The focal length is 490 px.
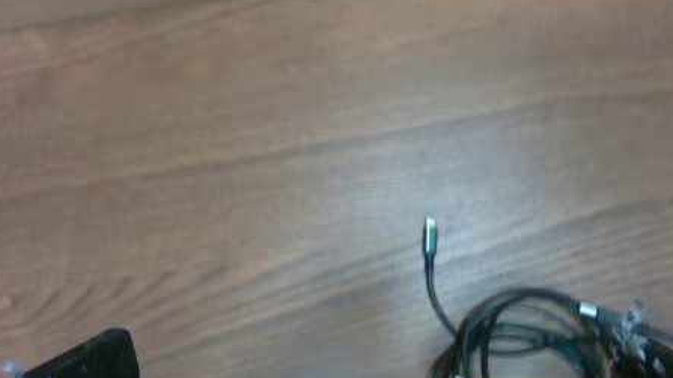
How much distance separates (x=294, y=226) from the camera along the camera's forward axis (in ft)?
1.38

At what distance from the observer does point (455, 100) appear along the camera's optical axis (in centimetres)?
42.8

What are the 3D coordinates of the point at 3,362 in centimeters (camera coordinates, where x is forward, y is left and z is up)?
(42.6, 27.3, -14.3)

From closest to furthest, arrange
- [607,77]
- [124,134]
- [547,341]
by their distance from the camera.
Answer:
[547,341] < [607,77] < [124,134]

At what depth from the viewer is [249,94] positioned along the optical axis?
0.45 metres

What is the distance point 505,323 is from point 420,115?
18.9 centimetres

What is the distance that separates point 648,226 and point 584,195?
0.186 feet

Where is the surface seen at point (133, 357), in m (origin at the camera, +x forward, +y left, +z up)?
(0.097, 0.039, -0.032)

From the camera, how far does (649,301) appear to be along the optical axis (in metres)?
0.37

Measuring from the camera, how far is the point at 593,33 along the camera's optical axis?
16.80 inches

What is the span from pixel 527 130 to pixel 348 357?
24.4 centimetres

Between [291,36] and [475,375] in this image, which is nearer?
[475,375]

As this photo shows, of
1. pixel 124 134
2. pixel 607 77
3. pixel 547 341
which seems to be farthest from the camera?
pixel 124 134

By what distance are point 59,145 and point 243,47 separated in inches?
7.44

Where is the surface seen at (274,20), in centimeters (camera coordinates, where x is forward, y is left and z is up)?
(46.7, 5.8, 16.0)

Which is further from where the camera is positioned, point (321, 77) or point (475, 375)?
point (321, 77)

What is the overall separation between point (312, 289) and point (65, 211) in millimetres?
231

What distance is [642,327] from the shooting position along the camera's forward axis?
0.37m

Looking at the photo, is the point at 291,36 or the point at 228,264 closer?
the point at 228,264

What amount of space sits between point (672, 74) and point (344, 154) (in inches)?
11.91

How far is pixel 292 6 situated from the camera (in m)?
0.47

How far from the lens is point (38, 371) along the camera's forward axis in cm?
7.6

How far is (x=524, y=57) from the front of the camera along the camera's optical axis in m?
0.43
